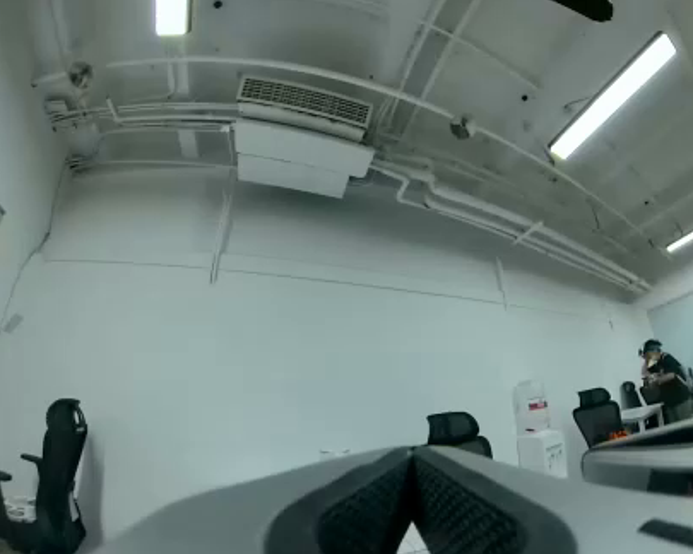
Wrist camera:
Input: Give an estimate of the distance between the surface at column 379, row 180 and the surface at column 461, row 192. Answer in m. Number only.
Output: 0.80
Input: Tell me whether the surface at column 599, row 416 is closer to the camera than the surface at column 502, row 517.
Output: No.
Input: Can you tell how far the surface at column 471, row 149 is from the camera (m)? Number only.
Output: 2.12
